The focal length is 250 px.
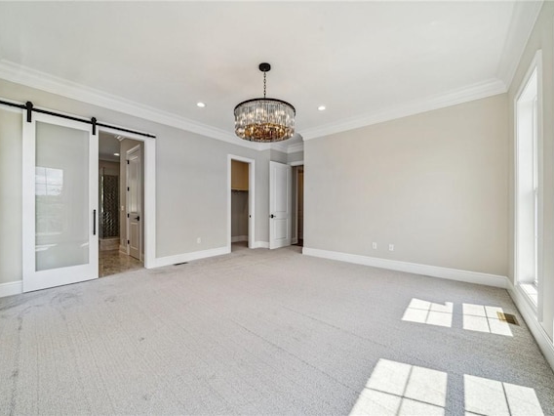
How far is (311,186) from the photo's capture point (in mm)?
5458

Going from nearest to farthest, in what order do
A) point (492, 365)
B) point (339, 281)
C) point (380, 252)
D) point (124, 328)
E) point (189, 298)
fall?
point (492, 365), point (124, 328), point (189, 298), point (339, 281), point (380, 252)

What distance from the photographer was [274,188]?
247 inches

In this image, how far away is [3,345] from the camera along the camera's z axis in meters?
1.87

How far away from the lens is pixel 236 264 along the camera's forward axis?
4573 millimetres

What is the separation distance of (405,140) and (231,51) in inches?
122

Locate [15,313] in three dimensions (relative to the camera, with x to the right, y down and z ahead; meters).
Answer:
(-2.61, 1.05, 2.42)

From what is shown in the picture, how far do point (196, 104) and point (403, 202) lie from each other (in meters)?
3.76

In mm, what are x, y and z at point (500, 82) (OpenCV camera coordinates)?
(2919, -1639, 3371)

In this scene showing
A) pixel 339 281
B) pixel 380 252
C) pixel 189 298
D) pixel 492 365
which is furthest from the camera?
pixel 380 252

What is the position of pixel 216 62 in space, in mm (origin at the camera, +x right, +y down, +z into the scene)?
(-693, -1643, 2809)

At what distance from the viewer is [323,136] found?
17.2 ft

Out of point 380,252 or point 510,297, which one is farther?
point 380,252

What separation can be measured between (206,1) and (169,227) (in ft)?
11.6

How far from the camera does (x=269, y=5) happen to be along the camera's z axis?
80.7 inches

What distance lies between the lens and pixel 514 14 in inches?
87.7

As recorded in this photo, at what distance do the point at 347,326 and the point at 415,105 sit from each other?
359cm

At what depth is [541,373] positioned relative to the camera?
66.7 inches

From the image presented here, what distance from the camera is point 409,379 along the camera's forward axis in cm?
160

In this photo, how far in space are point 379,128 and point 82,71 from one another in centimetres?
446

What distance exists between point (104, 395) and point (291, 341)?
1.26 metres

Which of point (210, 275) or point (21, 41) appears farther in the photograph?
point (210, 275)

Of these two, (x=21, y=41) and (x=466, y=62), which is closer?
(x=21, y=41)
